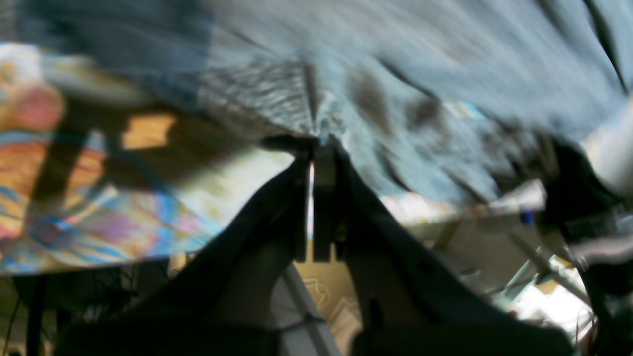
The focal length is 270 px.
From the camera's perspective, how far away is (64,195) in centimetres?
10.9
